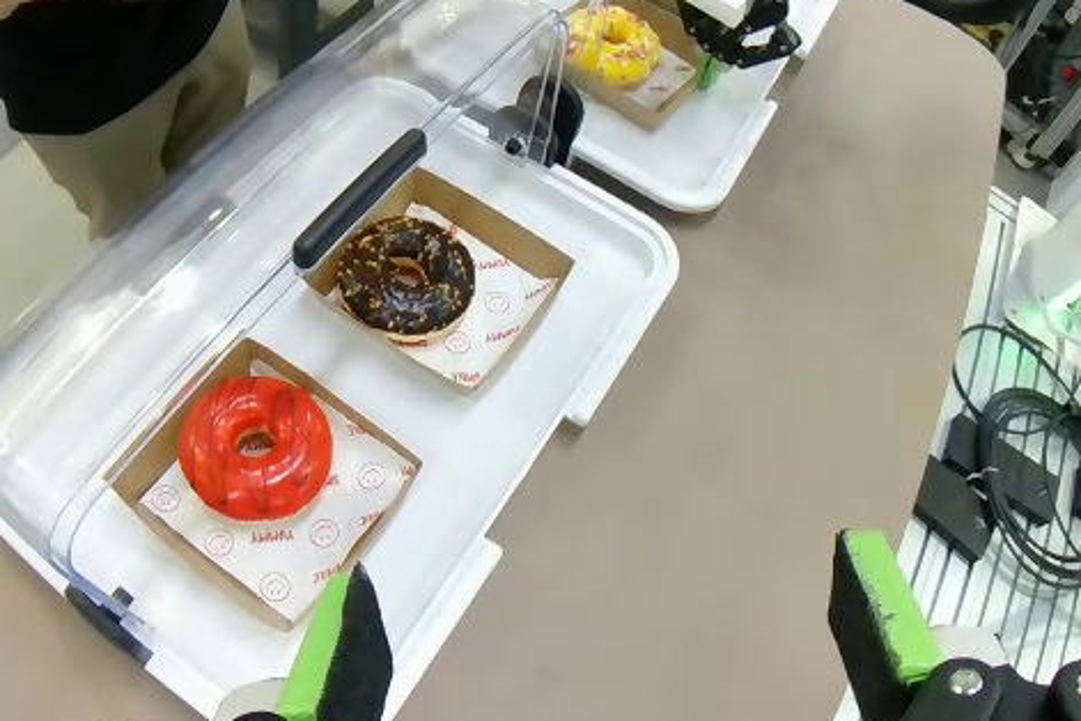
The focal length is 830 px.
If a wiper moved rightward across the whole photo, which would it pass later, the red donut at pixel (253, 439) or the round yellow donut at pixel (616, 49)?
the round yellow donut
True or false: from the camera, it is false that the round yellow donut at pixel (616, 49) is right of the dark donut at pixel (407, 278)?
false
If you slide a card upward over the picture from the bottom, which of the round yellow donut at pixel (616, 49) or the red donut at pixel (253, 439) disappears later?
the round yellow donut
